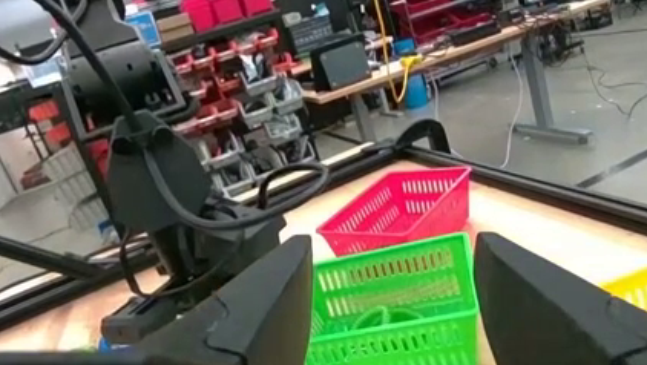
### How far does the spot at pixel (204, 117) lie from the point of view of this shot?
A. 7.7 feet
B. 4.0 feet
A.

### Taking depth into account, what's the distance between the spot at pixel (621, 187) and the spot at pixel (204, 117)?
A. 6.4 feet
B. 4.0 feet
A.

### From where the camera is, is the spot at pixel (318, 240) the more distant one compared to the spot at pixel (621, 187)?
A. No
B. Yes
A.

